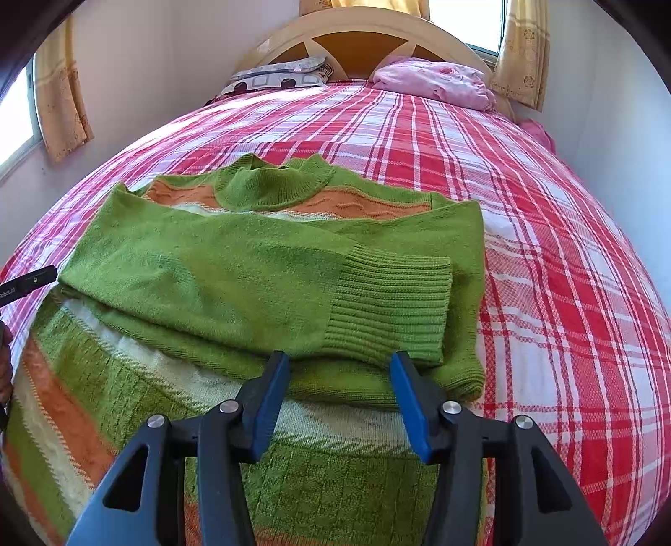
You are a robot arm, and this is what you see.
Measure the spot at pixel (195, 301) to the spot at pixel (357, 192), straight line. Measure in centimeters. approximately 17.1 cm
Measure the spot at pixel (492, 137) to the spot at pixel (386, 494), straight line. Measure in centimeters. approximately 70.9 cm
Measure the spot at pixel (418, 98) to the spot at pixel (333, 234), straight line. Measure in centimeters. approximately 102.2 cm
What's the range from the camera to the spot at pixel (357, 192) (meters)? approximately 0.231 m
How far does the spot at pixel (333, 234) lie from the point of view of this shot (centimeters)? approximately 17.4 cm
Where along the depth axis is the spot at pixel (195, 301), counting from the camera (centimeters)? approximately 13.3 cm
